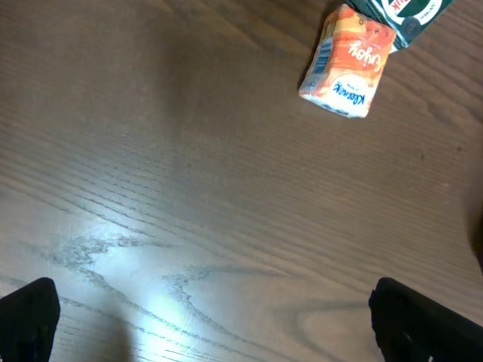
Q1. Is the small orange carton located at (355, 43) leftward or rightward of the gripper? Return JSON.
A1. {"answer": "right"}

Q2. how far forward must the claw go to be level with the small orange carton located at (355, 43)
I need it in centimetres. A rough figure will do. Return JSON.
A2. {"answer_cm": 20}

Q3. up/down in my cam frame to face the small orange carton located at (355, 43)
Return JSON.
A3. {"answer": "up"}

